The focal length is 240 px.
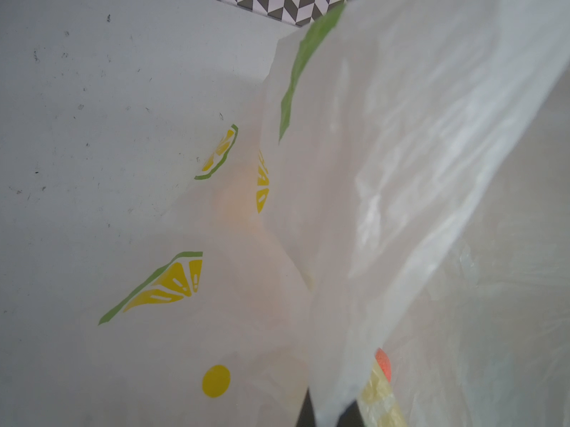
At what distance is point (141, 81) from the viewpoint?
0.306 meters

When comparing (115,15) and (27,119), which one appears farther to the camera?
(115,15)

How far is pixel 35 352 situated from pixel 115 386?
6.0 centimetres

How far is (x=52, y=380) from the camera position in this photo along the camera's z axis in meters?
0.183

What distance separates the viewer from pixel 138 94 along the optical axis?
0.975 feet

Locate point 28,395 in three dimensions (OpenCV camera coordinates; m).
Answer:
(-0.175, 0.117, 0.178)

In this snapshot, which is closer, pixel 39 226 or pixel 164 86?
pixel 39 226

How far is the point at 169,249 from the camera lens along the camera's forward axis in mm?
236

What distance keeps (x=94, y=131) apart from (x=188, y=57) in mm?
154

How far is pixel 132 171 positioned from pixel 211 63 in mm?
186

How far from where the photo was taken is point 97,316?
0.204 m

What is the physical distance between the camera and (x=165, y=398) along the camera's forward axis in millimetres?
188

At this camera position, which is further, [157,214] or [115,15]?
[115,15]

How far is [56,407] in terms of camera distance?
178mm

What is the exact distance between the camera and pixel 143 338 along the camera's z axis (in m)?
0.204

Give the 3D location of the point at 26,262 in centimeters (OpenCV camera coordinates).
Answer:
(-20.2, 3.6, 20.9)

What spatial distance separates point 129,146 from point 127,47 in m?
0.139

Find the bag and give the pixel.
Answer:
[436, 184]
